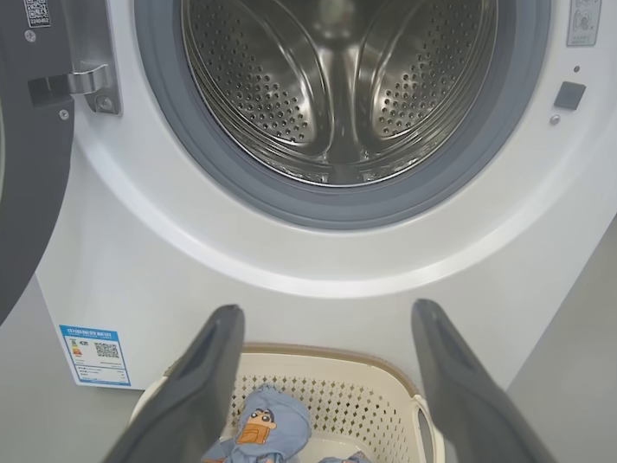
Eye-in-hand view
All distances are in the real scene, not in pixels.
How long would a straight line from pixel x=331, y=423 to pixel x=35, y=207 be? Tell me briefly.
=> 0.420m
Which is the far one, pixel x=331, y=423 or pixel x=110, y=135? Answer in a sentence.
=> I'd go with pixel x=331, y=423.
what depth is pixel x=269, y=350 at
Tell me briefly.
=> About 0.507m.
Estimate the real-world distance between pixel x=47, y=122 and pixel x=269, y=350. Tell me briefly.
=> 0.324m or so.
